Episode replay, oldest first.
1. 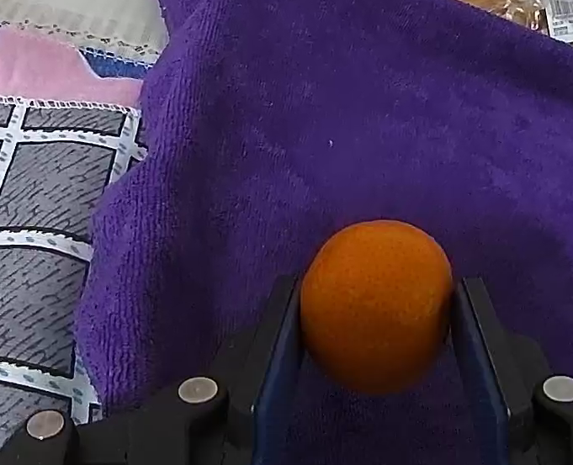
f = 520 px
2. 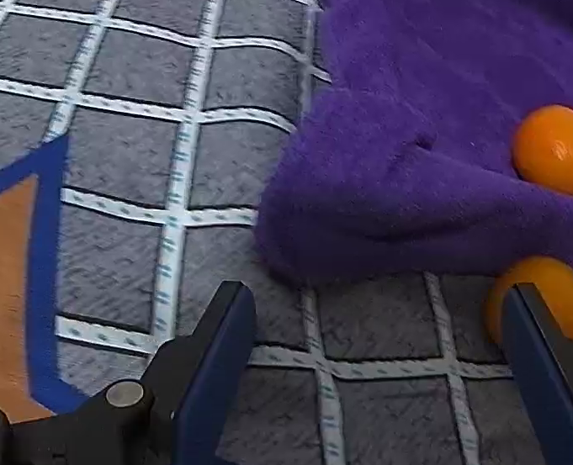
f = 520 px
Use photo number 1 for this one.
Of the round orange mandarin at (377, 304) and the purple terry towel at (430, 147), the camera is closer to the round orange mandarin.
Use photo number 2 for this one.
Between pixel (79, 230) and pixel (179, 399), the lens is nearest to pixel (179, 399).
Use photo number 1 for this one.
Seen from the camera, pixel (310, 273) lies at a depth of 11 centimeters.
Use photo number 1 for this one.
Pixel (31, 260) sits 14 centimeters from the camera.
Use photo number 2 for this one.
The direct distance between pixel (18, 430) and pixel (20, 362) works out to 4 centimeters.
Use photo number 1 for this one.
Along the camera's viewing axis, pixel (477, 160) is 20 centimeters out.
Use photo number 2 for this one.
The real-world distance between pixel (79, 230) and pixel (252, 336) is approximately 5 centimeters.
